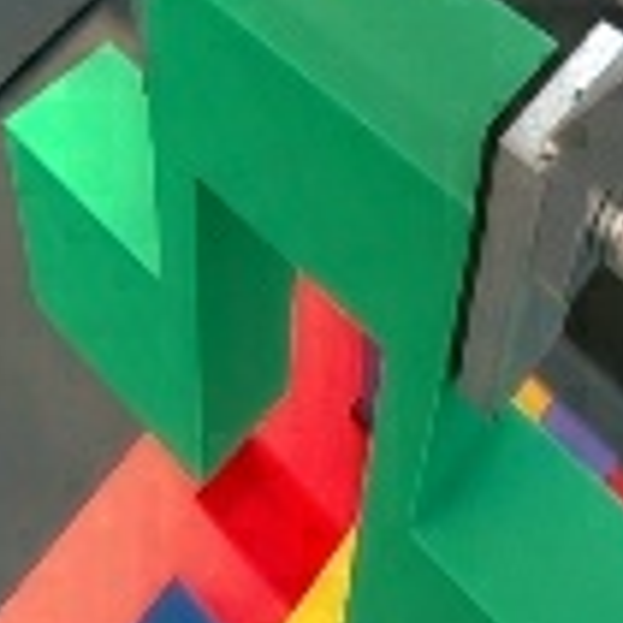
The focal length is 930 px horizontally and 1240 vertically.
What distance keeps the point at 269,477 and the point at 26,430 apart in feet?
0.428

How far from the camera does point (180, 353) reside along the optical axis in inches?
7.34

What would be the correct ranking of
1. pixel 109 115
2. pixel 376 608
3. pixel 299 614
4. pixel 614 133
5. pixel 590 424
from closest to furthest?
pixel 614 133 → pixel 376 608 → pixel 109 115 → pixel 299 614 → pixel 590 424

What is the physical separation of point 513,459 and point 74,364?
0.358m

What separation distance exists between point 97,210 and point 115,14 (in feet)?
1.373

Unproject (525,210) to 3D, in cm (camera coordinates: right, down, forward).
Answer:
(2.4, -0.9, 10.7)

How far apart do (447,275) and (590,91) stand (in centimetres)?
2.6

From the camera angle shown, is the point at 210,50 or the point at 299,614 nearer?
the point at 210,50

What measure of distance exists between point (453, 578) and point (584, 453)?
21.1 centimetres

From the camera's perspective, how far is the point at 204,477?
0.209 meters

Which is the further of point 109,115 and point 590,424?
point 590,424

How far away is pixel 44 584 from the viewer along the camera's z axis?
0.381 m

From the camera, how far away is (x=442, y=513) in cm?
15.8

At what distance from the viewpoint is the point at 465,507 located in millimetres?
159

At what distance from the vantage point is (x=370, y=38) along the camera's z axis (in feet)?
0.432

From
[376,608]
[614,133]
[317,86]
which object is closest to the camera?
[614,133]

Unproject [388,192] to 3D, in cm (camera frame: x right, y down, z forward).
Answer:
(1.0, -1.2, 12.4)

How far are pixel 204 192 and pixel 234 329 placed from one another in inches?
1.29

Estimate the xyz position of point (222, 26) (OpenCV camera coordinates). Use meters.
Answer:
(-0.013, -0.031, 0.135)

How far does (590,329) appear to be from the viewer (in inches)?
19.00

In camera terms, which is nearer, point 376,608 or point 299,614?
point 376,608

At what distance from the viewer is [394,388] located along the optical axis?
0.462 feet

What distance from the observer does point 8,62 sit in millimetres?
557
